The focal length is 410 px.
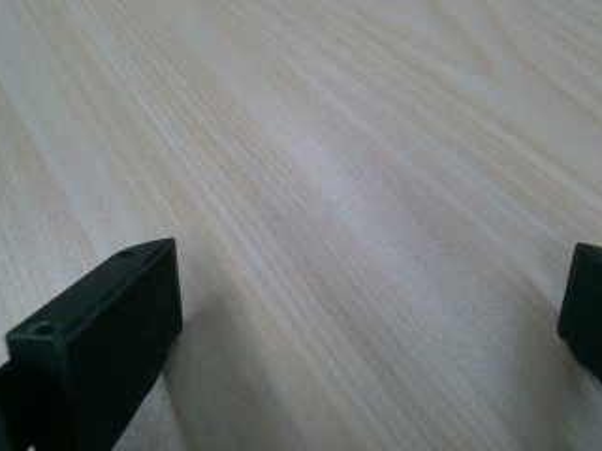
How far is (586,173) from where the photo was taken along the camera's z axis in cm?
11.2

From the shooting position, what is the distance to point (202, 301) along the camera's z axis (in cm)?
10.3

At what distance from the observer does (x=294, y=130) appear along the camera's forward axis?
126mm

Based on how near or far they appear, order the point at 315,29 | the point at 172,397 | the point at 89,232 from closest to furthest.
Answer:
the point at 172,397 → the point at 89,232 → the point at 315,29

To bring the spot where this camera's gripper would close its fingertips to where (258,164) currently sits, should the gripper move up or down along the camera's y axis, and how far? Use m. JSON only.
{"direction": "up", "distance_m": 0.024}

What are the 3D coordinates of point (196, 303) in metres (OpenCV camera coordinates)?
(-0.026, 0.019, 0.103)

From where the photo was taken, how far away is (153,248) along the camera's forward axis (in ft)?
0.264

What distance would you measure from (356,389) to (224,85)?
102 mm

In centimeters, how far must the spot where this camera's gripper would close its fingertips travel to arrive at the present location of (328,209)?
1.4

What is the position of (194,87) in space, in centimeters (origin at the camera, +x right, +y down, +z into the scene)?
(-3.5, -4.6, 13.7)

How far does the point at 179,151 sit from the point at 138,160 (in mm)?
12

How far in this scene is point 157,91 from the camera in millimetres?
138

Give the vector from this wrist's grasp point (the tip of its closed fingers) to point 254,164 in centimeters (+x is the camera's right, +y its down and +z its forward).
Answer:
(-3.0, -2.4, 1.0)

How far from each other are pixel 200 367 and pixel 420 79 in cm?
10.9

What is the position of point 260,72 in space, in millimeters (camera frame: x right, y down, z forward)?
(-13, -52, 139)

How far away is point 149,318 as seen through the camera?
76mm

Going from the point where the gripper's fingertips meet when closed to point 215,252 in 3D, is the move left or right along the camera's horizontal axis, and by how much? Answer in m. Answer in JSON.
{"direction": "left", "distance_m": 0.039}

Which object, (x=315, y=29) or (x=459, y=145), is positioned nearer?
(x=459, y=145)

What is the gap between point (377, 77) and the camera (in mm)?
135

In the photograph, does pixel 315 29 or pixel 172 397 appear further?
pixel 315 29

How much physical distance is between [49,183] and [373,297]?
0.322 ft

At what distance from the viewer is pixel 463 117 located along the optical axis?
12.5 centimetres

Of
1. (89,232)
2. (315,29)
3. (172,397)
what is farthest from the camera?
(315,29)

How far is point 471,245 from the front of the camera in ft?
0.343

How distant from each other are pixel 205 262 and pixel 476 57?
113mm

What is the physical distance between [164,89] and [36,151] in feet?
0.140

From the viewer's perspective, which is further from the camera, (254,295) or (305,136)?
(305,136)
